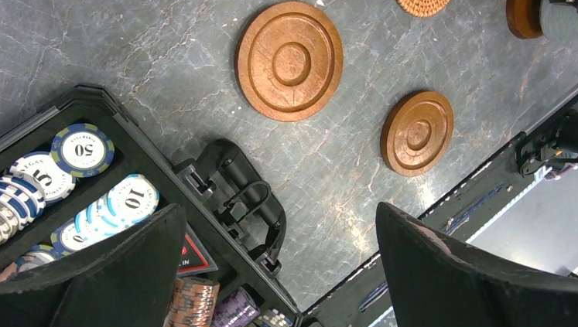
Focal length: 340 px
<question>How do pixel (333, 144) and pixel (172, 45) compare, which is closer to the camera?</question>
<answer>pixel (172, 45)</answer>
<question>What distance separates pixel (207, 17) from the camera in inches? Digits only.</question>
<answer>11.0</answer>
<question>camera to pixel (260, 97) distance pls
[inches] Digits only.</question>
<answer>12.3</answer>
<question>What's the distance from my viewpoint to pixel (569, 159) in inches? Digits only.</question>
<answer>22.9</answer>
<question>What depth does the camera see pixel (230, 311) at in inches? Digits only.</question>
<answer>12.6</answer>
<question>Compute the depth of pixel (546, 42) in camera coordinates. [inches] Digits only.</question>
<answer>18.9</answer>
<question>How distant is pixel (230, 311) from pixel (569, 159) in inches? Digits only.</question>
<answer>24.4</answer>
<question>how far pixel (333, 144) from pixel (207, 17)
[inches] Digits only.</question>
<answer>7.3</answer>
